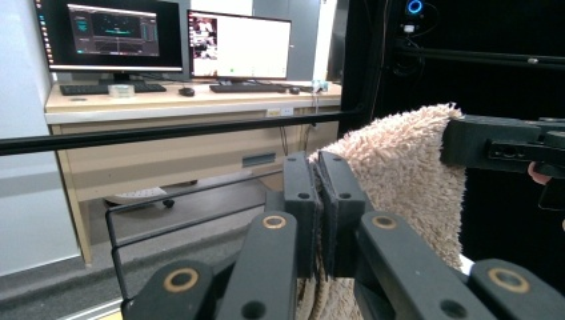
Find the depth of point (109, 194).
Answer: Approximately 51.0 in
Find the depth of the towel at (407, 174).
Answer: Approximately 6.1 in
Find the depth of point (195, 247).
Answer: Approximately 59.1 in
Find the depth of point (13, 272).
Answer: Approximately 45.9 in
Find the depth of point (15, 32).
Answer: Approximately 36.6 in
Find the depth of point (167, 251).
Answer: Approximately 57.4 in
